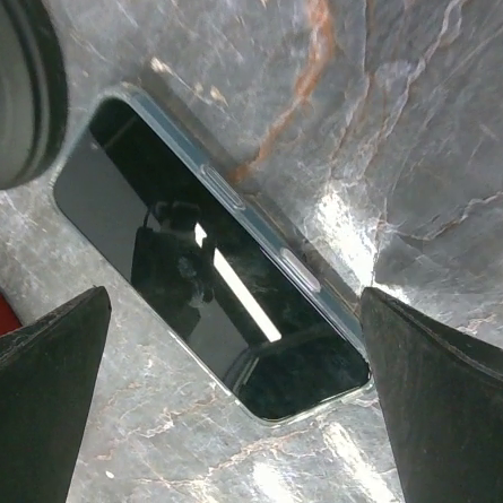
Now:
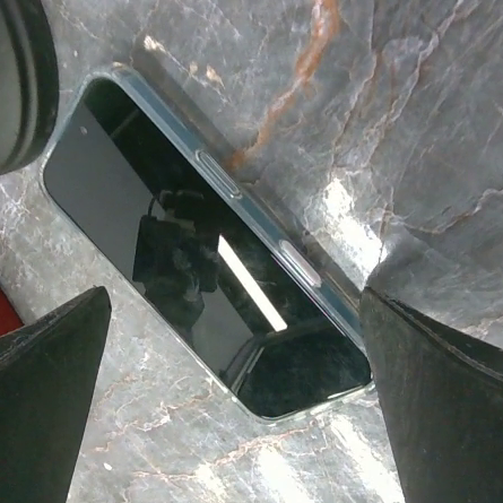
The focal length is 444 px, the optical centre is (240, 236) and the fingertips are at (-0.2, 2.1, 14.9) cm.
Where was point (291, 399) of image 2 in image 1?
[292, 400]
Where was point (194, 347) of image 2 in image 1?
[197, 352]
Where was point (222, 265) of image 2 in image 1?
[217, 276]
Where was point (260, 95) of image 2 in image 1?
[262, 113]
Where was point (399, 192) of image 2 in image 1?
[392, 202]
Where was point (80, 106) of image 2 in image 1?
[91, 124]
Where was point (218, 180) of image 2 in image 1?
[223, 192]
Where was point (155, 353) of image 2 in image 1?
[159, 360]
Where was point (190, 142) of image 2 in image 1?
[196, 157]
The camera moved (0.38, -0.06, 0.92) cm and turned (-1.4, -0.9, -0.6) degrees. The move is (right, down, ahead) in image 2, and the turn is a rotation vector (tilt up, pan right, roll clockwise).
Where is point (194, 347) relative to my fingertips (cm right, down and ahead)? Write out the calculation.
Match in image 1: (197, 352)
Lens distortion: small
Corrected for the turn = (197, 352) rotated by (1.4, 0.9, 0.6) degrees = (203, 340)
Disparity in x = 203 - 194 = 9 px, too small to triangulate
Depth ~ 19.3 cm
Right of the camera = (x - centre x) * depth / focal length = (194 - 240) * 19.3 / 444 = -2.0 cm
Down from the camera = (y - centre y) * depth / focal length = (347 - 236) * 19.3 / 444 = 4.8 cm
Offset = (right, down, depth) - fingertips = (-2.0, 4.8, 19.3) - (-0.2, 2.1, 14.9) = (-1.8, 2.7, 4.4) cm
Is that point where the fingertips would close? no
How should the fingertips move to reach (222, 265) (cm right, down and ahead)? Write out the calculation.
Match in image 1: (217, 276)
Lens distortion: small
Corrected for the turn = (217, 276) rotated by (1.4, 0.9, 0.6) degrees = (224, 265)
Disparity in x = 224 - 222 = 2 px, too small to triangulate
Depth ~ 16.5 cm
Right of the camera = (x - centre x) * depth / focal length = (222 - 240) * 16.5 / 444 = -0.7 cm
Down from the camera = (y - centre y) * depth / focal length = (265 - 236) * 16.5 / 444 = 1.1 cm
Offset = (right, down, depth) - fingertips = (-0.7, 1.1, 16.5) - (-0.2, 2.1, 14.9) = (-0.5, -1.0, 1.6) cm
Is that point where the fingertips would close? no
